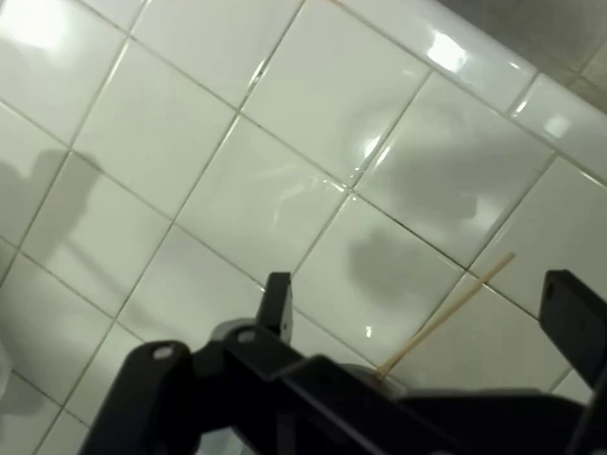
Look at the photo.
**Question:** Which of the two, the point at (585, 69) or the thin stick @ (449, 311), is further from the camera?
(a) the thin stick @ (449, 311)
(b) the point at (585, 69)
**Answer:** b

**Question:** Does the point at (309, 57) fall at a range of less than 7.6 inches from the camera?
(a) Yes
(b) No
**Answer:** b

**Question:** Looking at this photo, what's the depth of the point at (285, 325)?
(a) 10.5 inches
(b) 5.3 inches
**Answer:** b

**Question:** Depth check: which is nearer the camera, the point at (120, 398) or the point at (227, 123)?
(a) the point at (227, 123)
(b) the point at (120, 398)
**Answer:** b

